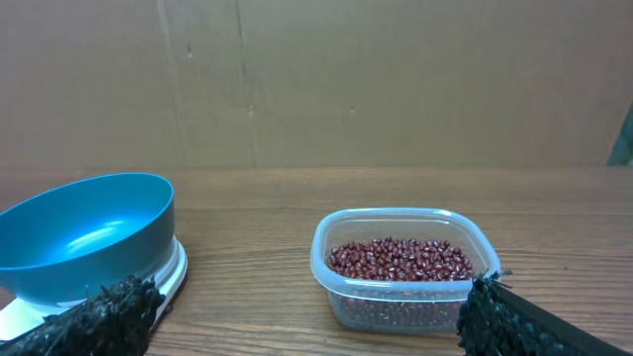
Which side would I find the white scale near column 23, row 314 on relative to my fingers, left or right?
Left.
Is moving up or moving down in the wrist cam view what aims the gripper at the white scale near column 23, row 314?
Down.
What's the approach distance from the fingertips to the white scale near column 23, row 314?
Approx. 14.7 centimetres.
Which way must you shift to be aligned with the bright blue bowl near column 86, row 233: left or right?
Left.
Would the bright blue bowl near column 86, row 233 remain out ahead of the end effector after it moves 10 centimetres forward? (Y/N)
Y.
